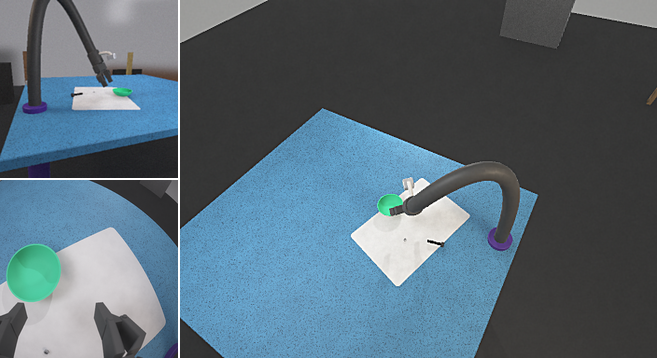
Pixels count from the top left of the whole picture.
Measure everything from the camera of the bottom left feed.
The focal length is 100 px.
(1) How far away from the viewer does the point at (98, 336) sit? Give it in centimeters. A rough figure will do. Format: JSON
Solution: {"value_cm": 16}
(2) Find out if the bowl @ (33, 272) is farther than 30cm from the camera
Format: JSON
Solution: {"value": false}
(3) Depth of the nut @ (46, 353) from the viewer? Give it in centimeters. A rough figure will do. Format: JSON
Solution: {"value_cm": 14}
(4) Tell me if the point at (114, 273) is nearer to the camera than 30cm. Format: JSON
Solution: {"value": true}
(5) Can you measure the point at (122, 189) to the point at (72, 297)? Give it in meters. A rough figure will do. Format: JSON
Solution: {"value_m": 2.45}
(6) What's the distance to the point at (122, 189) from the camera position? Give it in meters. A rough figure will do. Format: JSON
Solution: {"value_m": 1.71}
